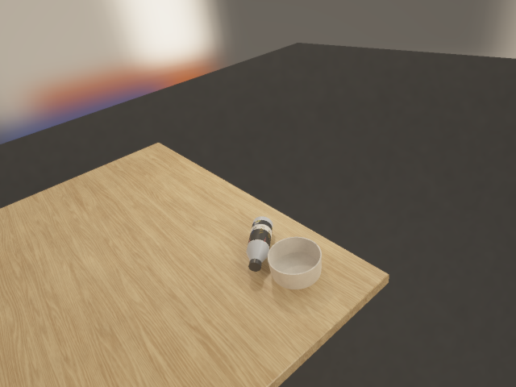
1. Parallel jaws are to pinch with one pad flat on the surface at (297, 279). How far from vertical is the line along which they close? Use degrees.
88
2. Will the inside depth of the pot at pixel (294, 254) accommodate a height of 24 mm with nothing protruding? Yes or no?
Yes
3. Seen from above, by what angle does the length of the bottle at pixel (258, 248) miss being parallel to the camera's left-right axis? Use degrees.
82
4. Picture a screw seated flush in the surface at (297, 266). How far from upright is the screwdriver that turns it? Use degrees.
0
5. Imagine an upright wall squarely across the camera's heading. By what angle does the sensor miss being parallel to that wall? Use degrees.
33
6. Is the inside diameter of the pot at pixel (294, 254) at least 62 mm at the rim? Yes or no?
Yes
